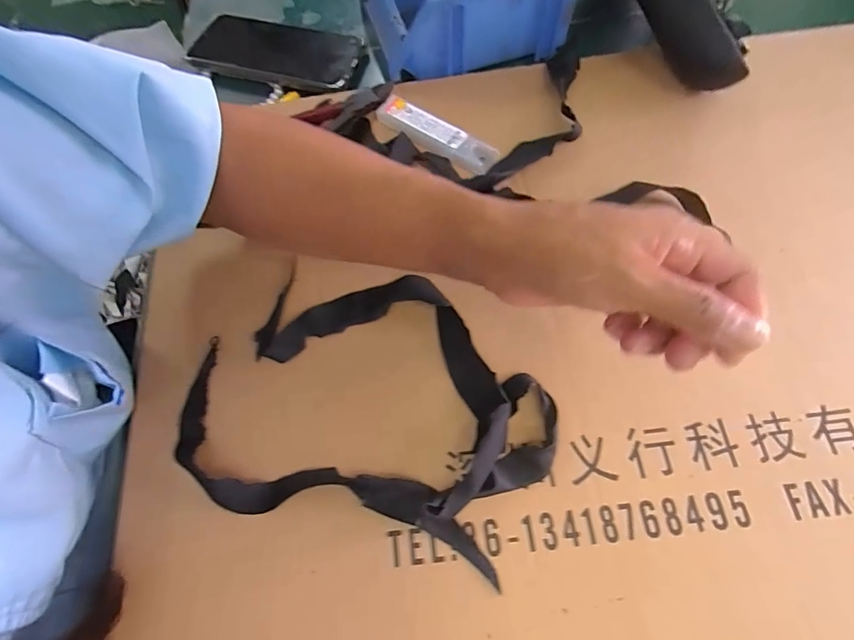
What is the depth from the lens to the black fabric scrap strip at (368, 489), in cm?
25.8
